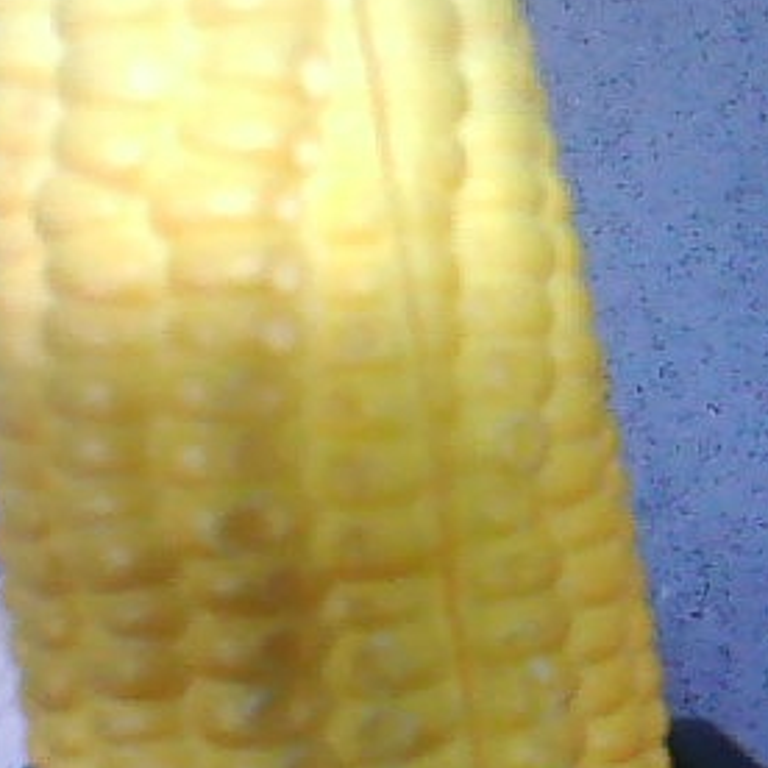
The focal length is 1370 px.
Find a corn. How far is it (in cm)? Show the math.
Location: (315, 535)
Opposite edges: (0, 561), (626, 508)
Span in the image = √((626 − 0)² + (561 − 508)²) = 628 px
Actual span ≈ 4.4 cm
Depth = focal length × actual span / span in the image = 1370 × 4.4 / 628 = 9.6 cm
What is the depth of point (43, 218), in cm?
8.9
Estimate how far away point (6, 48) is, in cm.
8.9
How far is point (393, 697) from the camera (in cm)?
9.0
